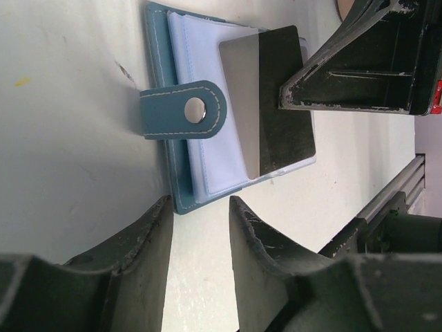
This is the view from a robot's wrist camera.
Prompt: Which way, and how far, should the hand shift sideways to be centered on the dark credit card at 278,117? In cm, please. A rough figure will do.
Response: 5 centimeters to the right

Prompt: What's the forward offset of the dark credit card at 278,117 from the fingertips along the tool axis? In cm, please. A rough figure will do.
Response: 7 centimeters

